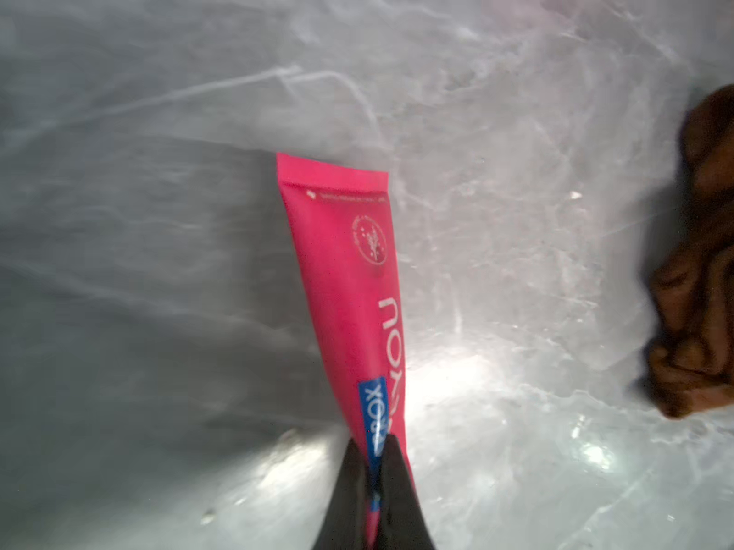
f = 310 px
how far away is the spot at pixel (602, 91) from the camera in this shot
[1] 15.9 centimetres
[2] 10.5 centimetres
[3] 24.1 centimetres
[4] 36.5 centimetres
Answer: [1] 15.9 centimetres
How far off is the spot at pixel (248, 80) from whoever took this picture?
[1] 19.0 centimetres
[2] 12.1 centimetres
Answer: [2] 12.1 centimetres
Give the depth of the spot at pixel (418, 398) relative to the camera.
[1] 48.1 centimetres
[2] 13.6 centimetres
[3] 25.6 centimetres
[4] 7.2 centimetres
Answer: [2] 13.6 centimetres
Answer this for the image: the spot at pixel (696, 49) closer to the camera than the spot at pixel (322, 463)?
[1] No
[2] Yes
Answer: [1] No
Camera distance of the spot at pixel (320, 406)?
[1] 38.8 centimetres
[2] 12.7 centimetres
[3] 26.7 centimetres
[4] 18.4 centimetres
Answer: [2] 12.7 centimetres
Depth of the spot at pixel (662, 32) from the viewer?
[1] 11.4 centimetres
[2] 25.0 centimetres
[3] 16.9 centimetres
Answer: [3] 16.9 centimetres
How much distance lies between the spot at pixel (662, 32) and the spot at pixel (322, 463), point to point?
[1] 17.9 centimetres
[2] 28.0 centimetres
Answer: [2] 28.0 centimetres
